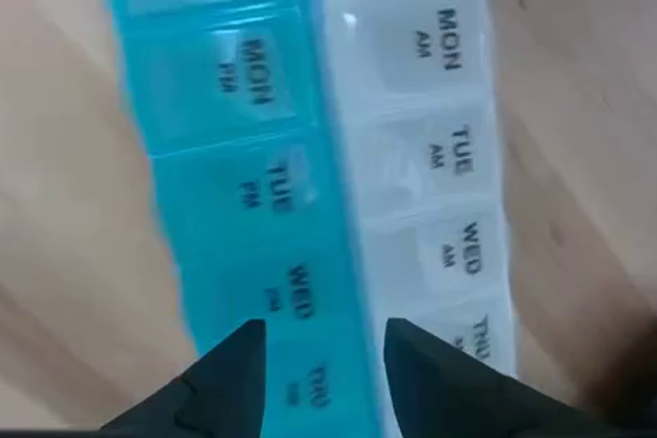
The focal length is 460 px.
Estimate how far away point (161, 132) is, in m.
0.100
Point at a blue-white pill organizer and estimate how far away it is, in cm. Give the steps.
Location: (329, 239)
Opposite edges: (177, 260), (504, 234)
Apparent size = sqrt((504 - 177)^2 + (260 - 234)^2) = 328 px
Real size: about 8.5 cm
Depth = focal length * real size / apparent size = 460 * 8.5 / 328 = 11.9 cm
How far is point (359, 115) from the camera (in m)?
0.107
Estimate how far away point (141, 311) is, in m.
0.138
